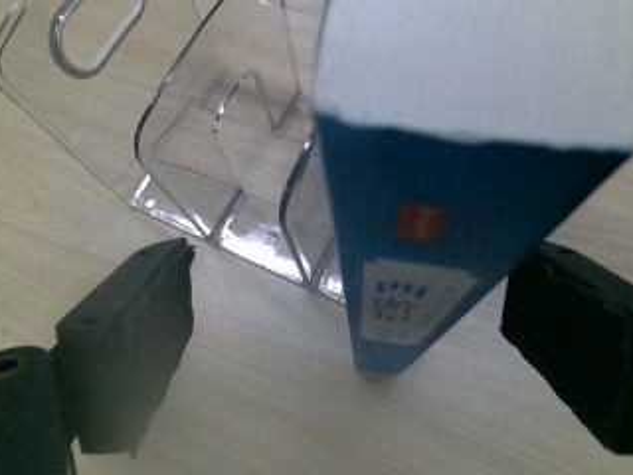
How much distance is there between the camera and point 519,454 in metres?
0.236

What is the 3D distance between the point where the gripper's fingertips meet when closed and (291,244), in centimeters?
10.2

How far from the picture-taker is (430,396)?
9.90 inches

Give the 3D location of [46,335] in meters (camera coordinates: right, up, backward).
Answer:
(-0.188, -0.068, -0.293)

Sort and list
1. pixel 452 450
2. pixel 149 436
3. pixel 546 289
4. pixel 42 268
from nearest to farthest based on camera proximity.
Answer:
pixel 546 289 < pixel 452 450 < pixel 149 436 < pixel 42 268

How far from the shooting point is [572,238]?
28.2 cm

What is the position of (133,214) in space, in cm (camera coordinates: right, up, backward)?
(-13.8, 1.7, -32.1)

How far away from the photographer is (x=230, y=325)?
11.04 inches

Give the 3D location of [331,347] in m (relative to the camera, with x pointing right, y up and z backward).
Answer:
(0.009, -0.068, -0.268)

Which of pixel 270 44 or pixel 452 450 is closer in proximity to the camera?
pixel 452 450

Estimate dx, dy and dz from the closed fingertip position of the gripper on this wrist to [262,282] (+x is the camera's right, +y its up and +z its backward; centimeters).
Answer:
(-4.4, -2.2, -17.7)

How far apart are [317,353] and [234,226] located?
10.6cm

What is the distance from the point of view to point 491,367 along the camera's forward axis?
0.833 feet

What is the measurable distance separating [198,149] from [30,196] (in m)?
0.186

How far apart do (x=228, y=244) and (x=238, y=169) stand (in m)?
0.063

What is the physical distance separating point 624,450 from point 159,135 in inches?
8.14

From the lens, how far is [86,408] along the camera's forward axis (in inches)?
2.62

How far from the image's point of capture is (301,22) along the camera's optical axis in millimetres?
285

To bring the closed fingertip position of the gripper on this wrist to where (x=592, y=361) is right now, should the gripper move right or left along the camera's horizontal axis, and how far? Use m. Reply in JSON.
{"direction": "right", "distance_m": 0.041}

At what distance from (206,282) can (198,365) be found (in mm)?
55

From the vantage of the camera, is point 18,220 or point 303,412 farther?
point 18,220

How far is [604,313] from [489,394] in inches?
7.91

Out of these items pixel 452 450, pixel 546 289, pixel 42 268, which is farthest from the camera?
pixel 42 268

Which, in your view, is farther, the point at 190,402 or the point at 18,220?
the point at 18,220

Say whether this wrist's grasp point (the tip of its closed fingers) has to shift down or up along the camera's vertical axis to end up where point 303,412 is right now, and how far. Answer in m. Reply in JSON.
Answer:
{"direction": "down", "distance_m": 0.096}

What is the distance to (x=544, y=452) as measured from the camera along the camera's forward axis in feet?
0.772

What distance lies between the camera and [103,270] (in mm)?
306
